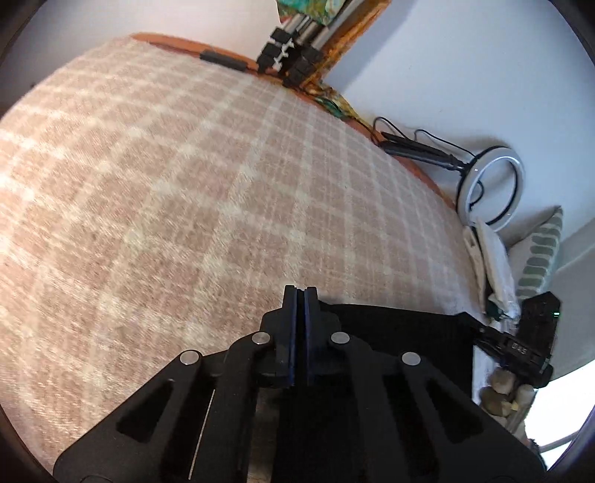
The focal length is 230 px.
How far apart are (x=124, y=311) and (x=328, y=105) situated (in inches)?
13.56

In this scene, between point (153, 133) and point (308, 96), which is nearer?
point (153, 133)

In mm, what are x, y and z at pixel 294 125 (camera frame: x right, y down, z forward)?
(-4, -118, 226)

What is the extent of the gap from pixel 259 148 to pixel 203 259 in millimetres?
107

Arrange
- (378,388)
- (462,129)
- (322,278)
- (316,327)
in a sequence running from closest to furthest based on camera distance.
1. (378,388)
2. (316,327)
3. (322,278)
4. (462,129)

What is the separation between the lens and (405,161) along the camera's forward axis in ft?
1.279

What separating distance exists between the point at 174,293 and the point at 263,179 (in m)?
0.103

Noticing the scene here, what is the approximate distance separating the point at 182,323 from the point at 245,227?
0.228 ft

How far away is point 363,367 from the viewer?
5.9cm

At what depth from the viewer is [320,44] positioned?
0.748 ft

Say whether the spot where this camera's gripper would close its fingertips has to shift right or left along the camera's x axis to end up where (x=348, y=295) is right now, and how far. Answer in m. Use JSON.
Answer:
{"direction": "right", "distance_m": 0.037}

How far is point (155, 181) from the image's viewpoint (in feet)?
0.379

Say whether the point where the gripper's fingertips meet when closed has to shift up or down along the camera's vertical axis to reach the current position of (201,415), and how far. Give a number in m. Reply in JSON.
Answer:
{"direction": "down", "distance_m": 0.021}

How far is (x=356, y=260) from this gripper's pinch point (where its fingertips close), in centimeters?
7.0

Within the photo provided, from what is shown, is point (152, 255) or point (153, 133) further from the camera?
point (153, 133)

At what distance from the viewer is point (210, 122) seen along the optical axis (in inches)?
6.32

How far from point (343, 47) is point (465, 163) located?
14.43 inches

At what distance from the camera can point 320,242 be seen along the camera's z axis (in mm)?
167

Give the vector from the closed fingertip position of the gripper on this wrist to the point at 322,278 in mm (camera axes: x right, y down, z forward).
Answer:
(16, -6, 23)

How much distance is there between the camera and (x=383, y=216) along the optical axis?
23.6 cm

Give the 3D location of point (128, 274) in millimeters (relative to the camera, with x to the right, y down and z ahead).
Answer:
(-82, 19, 87)

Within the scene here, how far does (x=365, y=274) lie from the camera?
18.0 centimetres

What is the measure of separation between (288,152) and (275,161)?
0.071 feet

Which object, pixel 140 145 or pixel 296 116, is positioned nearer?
pixel 140 145

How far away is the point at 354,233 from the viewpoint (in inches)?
7.67

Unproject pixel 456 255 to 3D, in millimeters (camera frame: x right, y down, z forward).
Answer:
(277, 35, 331)

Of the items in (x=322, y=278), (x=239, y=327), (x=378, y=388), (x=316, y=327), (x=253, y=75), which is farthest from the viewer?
(x=253, y=75)
